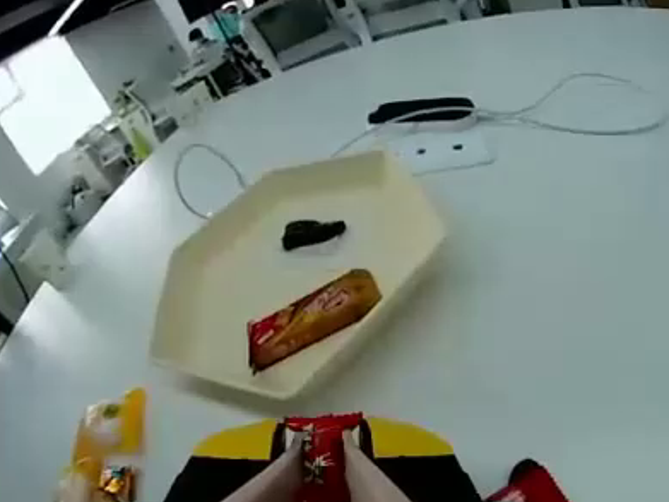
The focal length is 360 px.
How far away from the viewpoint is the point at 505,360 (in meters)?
0.150

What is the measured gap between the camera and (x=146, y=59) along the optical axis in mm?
4641

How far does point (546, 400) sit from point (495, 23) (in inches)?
28.57

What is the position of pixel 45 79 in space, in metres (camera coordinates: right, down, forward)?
(-3.898, -2.352, 3.324)

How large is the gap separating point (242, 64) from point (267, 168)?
152.29 inches

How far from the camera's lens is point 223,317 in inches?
9.55

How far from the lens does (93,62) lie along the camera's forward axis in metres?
3.887

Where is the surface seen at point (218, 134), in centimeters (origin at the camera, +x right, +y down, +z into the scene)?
(-22.0, -22.3, 64.0)

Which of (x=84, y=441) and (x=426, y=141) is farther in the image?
(x=426, y=141)

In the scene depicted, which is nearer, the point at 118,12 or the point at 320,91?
the point at 320,91

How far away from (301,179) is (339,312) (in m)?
0.147

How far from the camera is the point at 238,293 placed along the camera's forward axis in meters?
0.255

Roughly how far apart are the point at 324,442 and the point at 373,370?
82 millimetres

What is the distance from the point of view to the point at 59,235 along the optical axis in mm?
3629

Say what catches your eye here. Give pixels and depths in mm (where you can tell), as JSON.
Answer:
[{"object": "orange-brown snack bar", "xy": [315, 314], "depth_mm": 195}, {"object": "red wrapped snack", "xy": [324, 441], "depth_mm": 98}, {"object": "white cable", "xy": [437, 110]}, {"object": "cream tray", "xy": [402, 197], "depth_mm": 234}]

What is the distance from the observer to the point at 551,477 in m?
0.102

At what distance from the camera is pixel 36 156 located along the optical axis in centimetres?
334.5

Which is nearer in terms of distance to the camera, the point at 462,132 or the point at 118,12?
the point at 462,132
